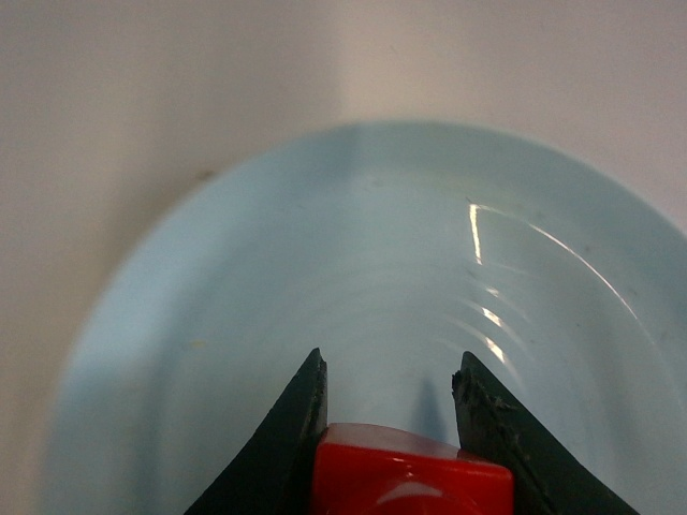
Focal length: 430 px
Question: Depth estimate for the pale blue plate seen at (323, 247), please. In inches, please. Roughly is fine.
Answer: around 6 inches

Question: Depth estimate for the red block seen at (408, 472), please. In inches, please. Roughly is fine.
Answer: around 3 inches

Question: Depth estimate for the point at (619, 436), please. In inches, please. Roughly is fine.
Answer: around 5 inches

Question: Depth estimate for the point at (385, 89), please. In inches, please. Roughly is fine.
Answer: around 7 inches

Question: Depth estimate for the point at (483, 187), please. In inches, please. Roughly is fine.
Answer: around 6 inches

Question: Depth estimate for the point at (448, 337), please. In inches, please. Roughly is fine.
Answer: around 5 inches

